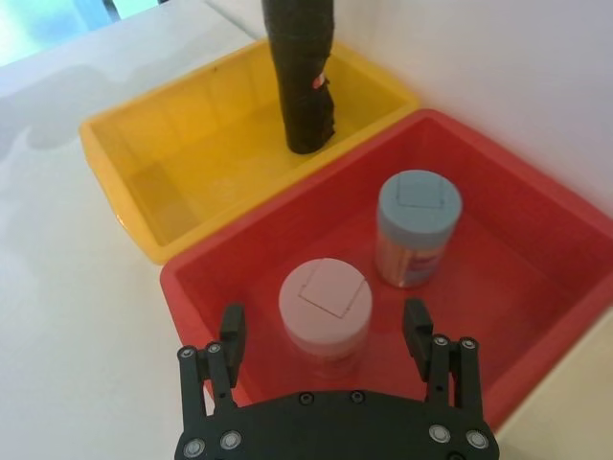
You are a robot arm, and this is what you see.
Is the pink-lidded jar @ x=326, y=302 more in the foreground than point x=66, y=387? yes
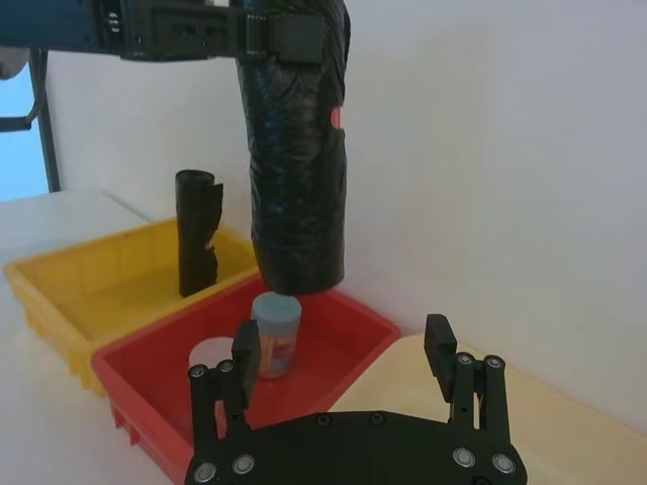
Is point x=575, y=259 more in the foreground than the bag @ x=295, y=153? no
